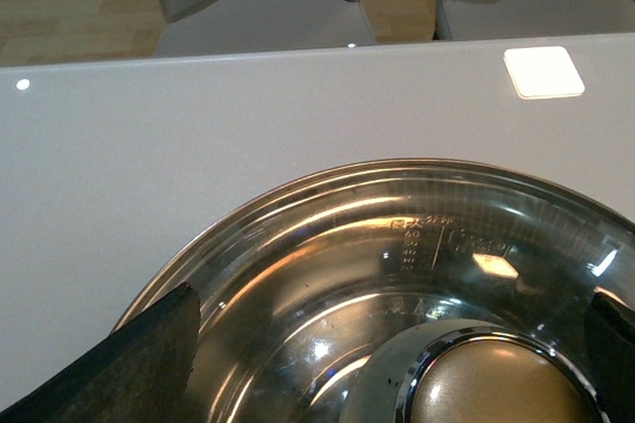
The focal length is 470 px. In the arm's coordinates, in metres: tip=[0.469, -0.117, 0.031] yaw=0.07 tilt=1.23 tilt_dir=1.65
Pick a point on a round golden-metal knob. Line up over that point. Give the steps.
Round golden-metal knob: at (507, 411)
Where the gripper would land: (380, 358)
Gap right in the picture ≈ 0.024 m
Gap up in the picture ≈ -0.021 m
Picture right, in the arm's axes = (cos(yaw), sin(yaw)) = (cos(0.07), sin(0.07)) = (0.998, 0.070)
Picture up, in the arm's axes = (-sin(yaw), cos(yaw)) = (-0.070, 0.998)
Move = gap right × picture right + gap up × picture up = 0.024 × (0.998, 0.070) + (-0.021) × (-0.070, 0.998) = (0.025, -0.019) m
Goal = tip + move = (0.469, -0.117) + (0.025, -0.019) = (0.494, -0.136) m
Distance to move = √(0.025² + (-0.019)²) = 0.031 m
Lined up before moving (within 0.02 m)? 0.031 ≥ 0.02, so no
